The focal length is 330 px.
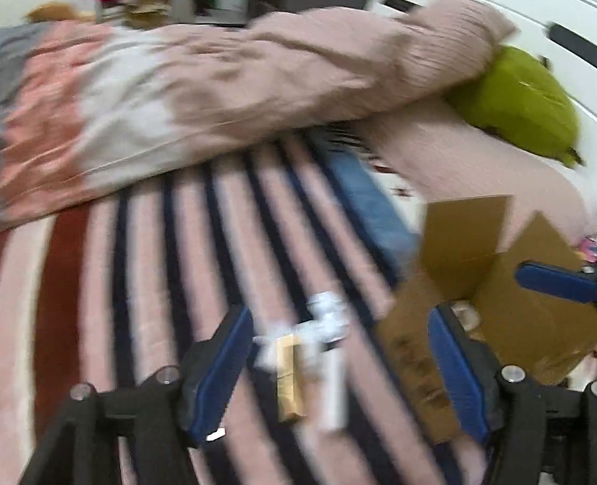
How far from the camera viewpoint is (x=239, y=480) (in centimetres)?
22.9

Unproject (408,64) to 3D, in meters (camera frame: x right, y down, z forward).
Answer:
(0.194, -0.328, 0.509)

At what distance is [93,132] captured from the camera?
38.4cm

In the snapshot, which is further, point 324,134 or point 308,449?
point 324,134

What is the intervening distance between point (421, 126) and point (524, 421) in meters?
0.613

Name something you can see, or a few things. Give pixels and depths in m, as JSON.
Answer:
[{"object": "bed", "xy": [183, 280], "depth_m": 0.365}, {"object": "rumpled quilt", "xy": [183, 94], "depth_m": 0.434}]

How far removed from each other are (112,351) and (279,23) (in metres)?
0.611

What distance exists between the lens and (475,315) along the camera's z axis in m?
0.360

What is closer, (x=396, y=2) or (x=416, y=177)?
(x=416, y=177)

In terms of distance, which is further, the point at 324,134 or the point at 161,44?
the point at 324,134

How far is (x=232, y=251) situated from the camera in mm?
407

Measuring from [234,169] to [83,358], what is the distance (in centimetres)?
36.7

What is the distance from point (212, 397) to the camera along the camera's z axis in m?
0.082

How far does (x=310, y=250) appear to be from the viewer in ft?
1.399

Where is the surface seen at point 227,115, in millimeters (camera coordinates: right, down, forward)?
(-111, -187, 453)

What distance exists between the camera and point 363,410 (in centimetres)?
28.9

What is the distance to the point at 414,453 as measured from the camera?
25.9cm

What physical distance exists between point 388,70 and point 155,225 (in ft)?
1.532
